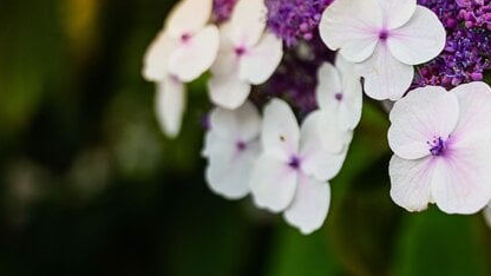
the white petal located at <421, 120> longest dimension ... 1.7 cm
